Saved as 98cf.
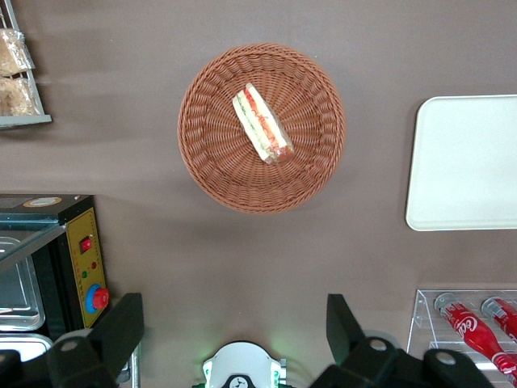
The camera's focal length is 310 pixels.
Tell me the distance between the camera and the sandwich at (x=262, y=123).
495 mm.
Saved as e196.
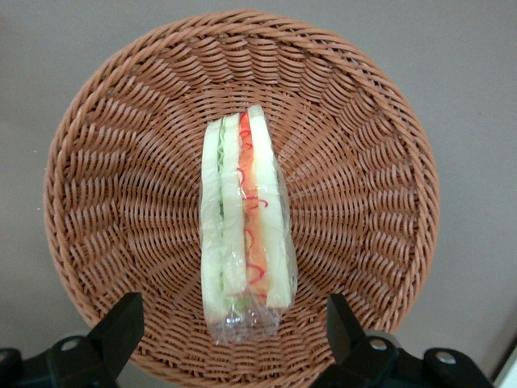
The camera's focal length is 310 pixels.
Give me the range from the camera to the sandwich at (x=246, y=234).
174 mm.
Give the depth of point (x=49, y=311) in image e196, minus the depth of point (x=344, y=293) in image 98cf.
-394 mm.
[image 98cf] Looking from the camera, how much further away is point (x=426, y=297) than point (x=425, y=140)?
100 mm.
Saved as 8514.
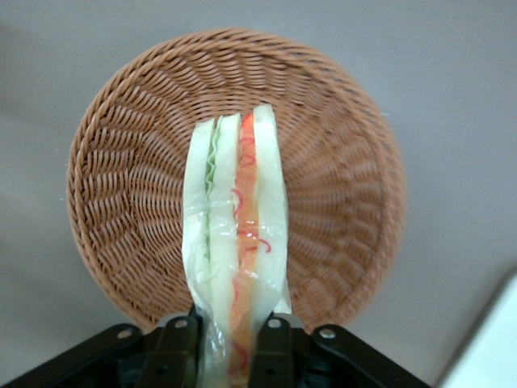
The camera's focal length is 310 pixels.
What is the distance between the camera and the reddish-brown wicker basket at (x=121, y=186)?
308 mm.
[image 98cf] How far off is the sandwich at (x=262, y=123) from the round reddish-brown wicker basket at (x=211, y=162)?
152 mm.
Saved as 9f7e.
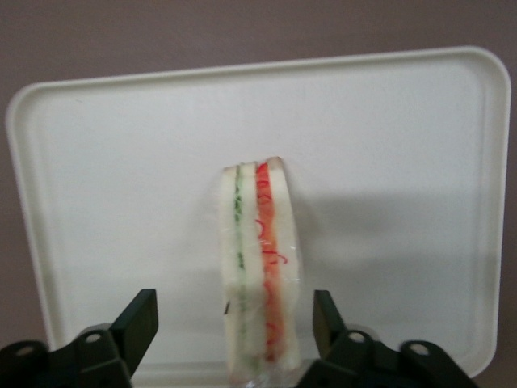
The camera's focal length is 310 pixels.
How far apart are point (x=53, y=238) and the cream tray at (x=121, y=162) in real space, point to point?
90 mm.
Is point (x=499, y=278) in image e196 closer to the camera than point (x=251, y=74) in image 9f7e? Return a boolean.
False
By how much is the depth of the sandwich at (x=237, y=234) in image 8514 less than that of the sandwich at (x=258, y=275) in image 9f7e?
53 mm.
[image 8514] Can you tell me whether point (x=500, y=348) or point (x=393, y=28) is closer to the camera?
Point (x=393, y=28).
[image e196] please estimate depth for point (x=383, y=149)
235 mm.
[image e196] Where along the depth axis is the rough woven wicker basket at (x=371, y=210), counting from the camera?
267 mm.
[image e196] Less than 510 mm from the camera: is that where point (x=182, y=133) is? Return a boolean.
True
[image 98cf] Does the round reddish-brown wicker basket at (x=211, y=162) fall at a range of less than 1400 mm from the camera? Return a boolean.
True
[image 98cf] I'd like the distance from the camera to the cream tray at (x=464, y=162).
606 mm.
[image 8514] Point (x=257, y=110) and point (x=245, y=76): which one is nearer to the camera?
Point (x=257, y=110).
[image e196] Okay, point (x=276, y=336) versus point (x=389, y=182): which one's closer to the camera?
Point (x=389, y=182).
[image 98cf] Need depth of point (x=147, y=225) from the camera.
661 mm.
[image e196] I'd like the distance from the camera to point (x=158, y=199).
270 mm.
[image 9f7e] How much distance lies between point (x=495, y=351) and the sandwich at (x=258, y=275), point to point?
218 mm.
